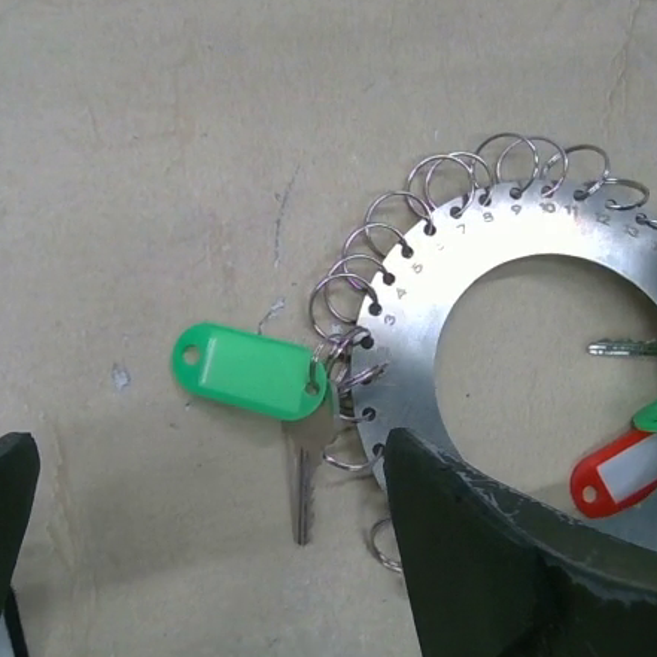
Suppose the frame gets spun around a half turn. Would the green-tagged key near (248, 371) then be to the right or left of the red tag near (630, 471)?
right
In top-left-origin pixel coordinates, would checking whether the y of the red tag near (630, 471) is below the y of the green-tagged key near (248, 371) numerically return true?
no
Which horizontal direction in the camera image points from the green-tagged key near (248, 371) toward the red tag near (630, 471): right or left?
right
